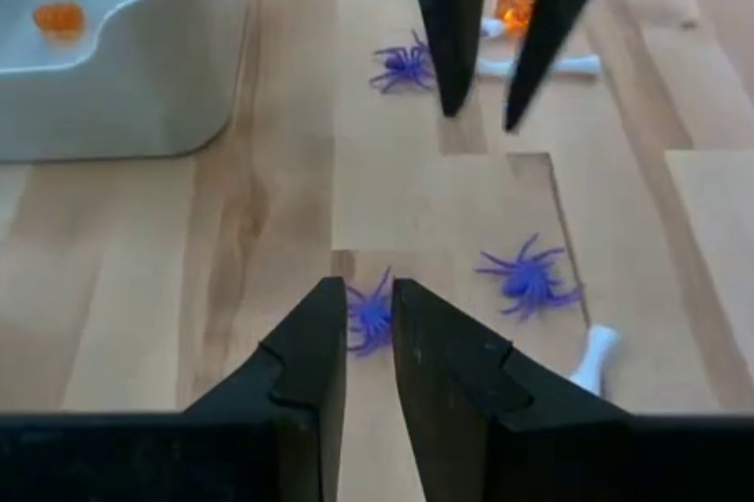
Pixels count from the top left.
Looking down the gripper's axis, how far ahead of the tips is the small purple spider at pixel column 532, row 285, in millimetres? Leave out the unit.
69
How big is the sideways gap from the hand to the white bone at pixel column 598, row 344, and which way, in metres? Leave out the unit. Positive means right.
+0.078
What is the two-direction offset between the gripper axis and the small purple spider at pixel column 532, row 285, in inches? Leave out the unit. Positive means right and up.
(+2.5, -1.3)
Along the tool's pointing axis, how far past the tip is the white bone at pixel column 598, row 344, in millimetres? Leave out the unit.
49
